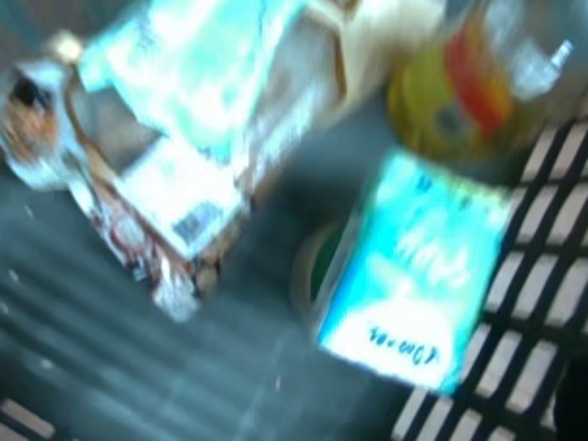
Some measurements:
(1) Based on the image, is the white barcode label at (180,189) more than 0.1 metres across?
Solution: no
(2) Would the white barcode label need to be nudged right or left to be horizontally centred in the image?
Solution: right
